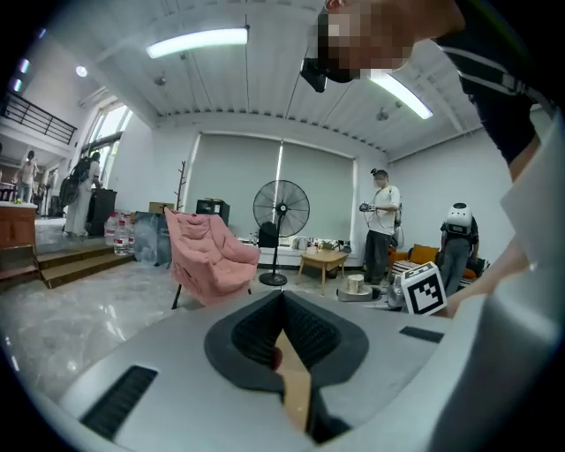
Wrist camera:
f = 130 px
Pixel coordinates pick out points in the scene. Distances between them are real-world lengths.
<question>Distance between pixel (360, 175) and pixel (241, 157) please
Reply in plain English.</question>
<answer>Pixel (360, 175) and pixel (241, 157) sit about 2.67 metres from each other.</answer>
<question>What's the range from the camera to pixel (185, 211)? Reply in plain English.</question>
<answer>Relative to the camera, pixel (185, 211) sits at a depth of 2.36 metres.</answer>
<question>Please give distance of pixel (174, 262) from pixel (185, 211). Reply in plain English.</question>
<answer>The distance from pixel (174, 262) to pixel (185, 211) is 1.95 metres.</answer>
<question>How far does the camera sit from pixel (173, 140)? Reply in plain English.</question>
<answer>Measured from the camera, pixel (173, 140) is 2.05 metres away.</answer>
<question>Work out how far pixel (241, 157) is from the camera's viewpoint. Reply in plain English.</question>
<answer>The range from the camera to pixel (241, 157) is 2.50 metres.</answer>
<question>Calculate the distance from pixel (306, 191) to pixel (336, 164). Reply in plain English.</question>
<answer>The actual distance between pixel (306, 191) and pixel (336, 164) is close to 1.02 metres.</answer>
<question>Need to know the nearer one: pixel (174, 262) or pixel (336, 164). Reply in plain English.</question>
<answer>Comparing pixel (174, 262) and pixel (336, 164), the smaller distance from the camera belongs to pixel (174, 262).</answer>
